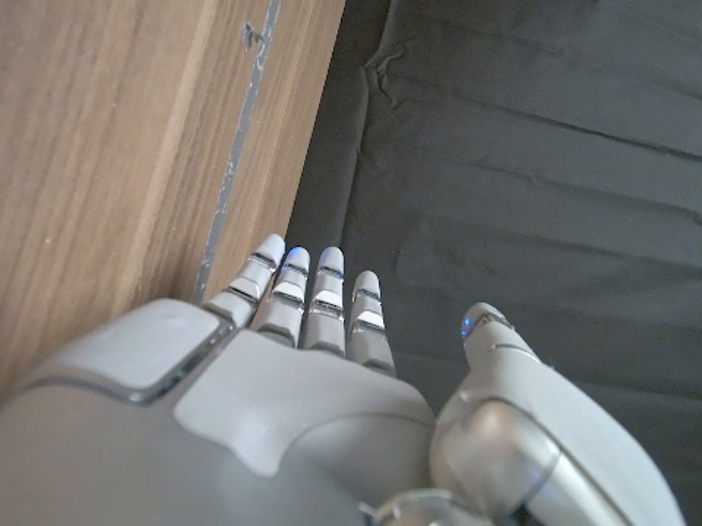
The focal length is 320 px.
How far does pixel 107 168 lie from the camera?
0.13 metres

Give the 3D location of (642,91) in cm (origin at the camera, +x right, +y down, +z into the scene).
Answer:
(47.7, -25.9, 53.6)

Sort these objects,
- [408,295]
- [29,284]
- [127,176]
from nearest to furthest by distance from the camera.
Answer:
[29,284]
[127,176]
[408,295]

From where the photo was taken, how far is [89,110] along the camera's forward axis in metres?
0.12

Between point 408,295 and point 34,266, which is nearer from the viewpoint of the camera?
point 34,266

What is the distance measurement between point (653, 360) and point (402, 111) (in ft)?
1.83

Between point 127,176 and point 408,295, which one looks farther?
point 408,295

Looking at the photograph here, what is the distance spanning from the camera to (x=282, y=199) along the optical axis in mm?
421

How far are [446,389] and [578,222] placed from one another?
0.33 metres

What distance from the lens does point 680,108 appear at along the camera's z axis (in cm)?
53.8

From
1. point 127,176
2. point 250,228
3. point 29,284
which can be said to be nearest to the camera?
point 29,284

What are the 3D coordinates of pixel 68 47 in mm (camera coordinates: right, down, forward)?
(-88, -62, 104)

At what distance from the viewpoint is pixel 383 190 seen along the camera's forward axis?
51.5cm

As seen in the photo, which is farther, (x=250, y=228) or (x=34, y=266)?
(x=250, y=228)

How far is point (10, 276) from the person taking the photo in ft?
0.33

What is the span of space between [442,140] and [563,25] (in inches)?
10.47

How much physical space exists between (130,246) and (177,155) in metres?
0.05

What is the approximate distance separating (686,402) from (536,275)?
0.33 meters

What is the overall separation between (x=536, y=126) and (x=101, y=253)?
0.59 metres

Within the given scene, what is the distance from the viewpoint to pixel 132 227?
0.15 m

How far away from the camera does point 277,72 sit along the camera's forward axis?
29.3 cm

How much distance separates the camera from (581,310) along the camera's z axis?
52.3 cm

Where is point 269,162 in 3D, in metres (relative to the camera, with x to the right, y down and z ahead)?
(-0.082, -0.093, 0.334)
